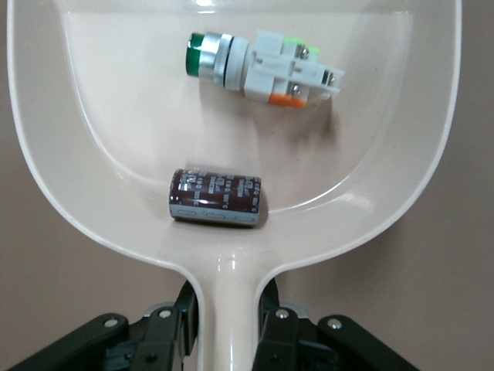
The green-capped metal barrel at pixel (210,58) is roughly 1.0 inches across.
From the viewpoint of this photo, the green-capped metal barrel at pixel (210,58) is 7.0 inches away.
